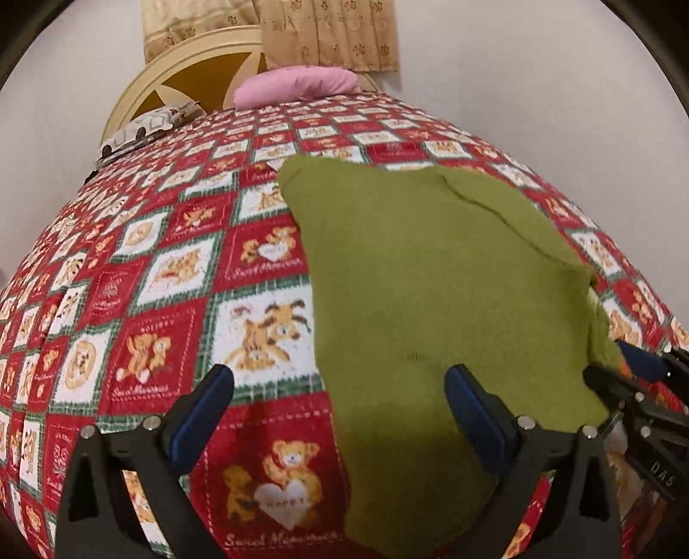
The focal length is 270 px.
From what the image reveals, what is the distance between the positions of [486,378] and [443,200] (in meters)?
0.14

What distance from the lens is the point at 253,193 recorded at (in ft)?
0.93

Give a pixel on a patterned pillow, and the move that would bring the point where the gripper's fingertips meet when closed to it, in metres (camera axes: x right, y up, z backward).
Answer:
(146,128), offset (-0.931, 0.842, -0.709)

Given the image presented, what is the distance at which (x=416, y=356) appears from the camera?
12.2cm

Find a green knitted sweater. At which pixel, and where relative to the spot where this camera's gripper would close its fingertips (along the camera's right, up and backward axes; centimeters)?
(430,280), offset (5.4, 4.3, -1.5)

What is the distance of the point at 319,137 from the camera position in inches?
17.25

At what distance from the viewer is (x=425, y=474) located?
0.288 feet

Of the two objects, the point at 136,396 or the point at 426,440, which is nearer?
the point at 426,440

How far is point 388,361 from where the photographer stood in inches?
4.81

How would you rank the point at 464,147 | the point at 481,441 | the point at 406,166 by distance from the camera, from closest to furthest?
1. the point at 481,441
2. the point at 406,166
3. the point at 464,147

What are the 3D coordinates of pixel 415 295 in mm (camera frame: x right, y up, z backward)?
(43, -1, -140)

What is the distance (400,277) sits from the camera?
148 mm

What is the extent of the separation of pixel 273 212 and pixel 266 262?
0.252 ft

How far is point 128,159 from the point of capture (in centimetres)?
74.4

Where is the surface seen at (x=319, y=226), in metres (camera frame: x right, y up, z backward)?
(-0.013, 0.049, -0.186)

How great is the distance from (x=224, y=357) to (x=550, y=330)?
196mm

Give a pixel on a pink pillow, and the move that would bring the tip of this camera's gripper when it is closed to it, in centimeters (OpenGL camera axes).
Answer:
(297,86), offset (-15.9, 87.0, -68.2)

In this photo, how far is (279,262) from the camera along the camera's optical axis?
19.7 centimetres

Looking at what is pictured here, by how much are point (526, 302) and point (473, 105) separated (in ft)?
6.06

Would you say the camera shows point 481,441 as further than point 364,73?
No
